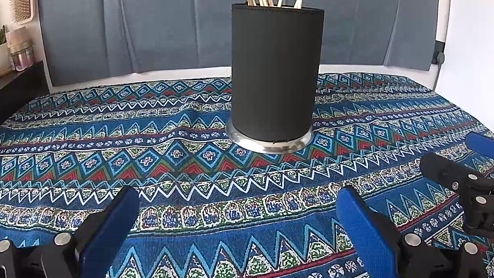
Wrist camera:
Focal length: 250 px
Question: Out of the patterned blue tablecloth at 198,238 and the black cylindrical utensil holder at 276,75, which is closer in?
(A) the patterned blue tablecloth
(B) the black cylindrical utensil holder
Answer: A

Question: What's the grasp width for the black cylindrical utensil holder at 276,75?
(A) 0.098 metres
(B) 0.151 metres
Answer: A

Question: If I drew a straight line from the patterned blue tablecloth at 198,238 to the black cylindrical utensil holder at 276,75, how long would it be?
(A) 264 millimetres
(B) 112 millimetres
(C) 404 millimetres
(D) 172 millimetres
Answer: D

